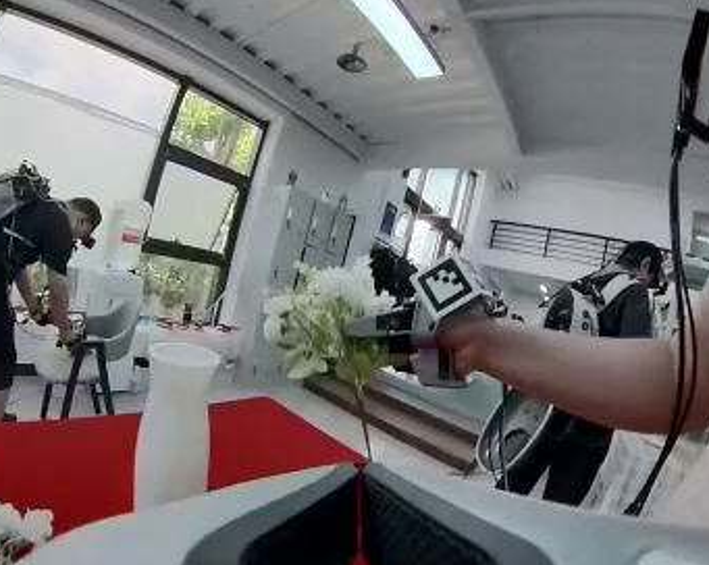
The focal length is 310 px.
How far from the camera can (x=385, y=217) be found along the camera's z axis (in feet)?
14.549

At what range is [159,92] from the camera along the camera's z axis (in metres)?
2.340

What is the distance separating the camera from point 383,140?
3.634 metres

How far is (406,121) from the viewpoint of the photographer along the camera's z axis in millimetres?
3101

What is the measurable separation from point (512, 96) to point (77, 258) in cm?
379.9

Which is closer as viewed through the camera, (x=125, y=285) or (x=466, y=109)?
(x=125, y=285)

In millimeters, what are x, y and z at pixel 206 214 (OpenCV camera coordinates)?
(-1455, -683, 2945)

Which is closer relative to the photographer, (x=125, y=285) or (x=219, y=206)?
(x=125, y=285)

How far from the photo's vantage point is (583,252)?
5257 millimetres

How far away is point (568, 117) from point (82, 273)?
167.23 inches

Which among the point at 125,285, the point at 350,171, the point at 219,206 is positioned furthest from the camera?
the point at 350,171

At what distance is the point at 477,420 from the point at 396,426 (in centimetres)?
90.4

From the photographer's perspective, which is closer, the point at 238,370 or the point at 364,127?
the point at 238,370

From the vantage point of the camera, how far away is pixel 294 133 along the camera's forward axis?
3096mm

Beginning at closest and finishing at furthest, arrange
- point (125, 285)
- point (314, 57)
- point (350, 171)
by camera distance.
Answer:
point (125, 285) < point (314, 57) < point (350, 171)

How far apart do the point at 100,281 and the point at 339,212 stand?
7.201 feet

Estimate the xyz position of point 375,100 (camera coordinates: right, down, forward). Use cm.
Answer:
(19.2, -177.5, 285.2)

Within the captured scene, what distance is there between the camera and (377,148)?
372.6 cm

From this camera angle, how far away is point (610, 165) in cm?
219.0

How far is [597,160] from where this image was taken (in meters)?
2.256

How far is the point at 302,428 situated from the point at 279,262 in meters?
2.197

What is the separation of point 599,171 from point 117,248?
378.8 cm

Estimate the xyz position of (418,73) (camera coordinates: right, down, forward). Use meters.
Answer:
(0.395, -1.329, 1.788)
